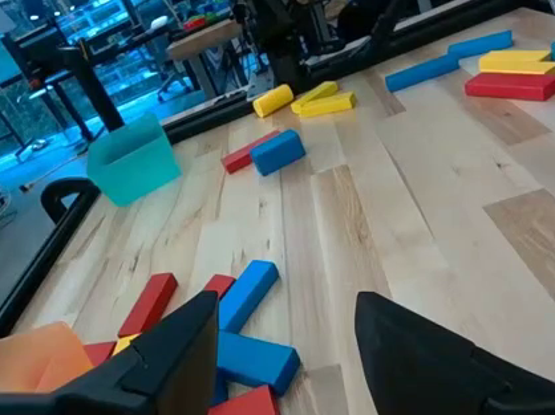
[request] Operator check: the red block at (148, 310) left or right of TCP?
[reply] left
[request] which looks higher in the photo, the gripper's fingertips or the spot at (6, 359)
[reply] the gripper's fingertips
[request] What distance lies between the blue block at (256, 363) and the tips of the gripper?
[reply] 187 millimeters
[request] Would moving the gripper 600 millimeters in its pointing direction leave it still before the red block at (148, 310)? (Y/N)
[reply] N
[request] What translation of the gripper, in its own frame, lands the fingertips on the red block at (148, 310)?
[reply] left 103 millimeters, then down 137 millimeters, then forward 242 millimeters
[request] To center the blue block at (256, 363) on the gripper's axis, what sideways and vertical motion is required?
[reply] left 7 millimeters, then down 121 millimeters
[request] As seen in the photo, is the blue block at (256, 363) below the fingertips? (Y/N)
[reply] Y
